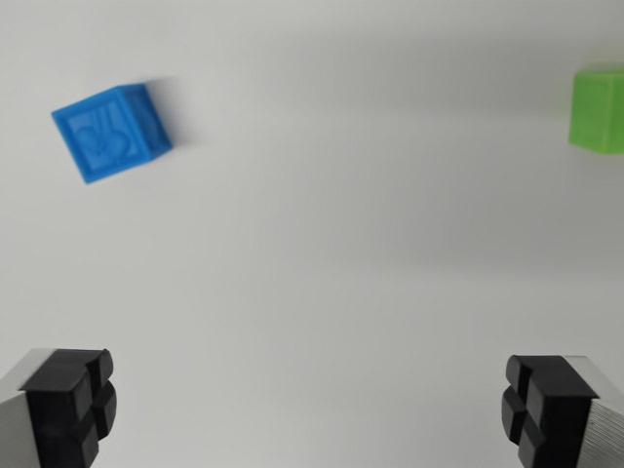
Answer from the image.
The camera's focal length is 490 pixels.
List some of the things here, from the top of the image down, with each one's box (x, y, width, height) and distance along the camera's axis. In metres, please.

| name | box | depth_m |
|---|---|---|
| green block | [569, 69, 55, 85] | 0.350 |
| blue cube | [52, 84, 121, 99] | 0.351 |

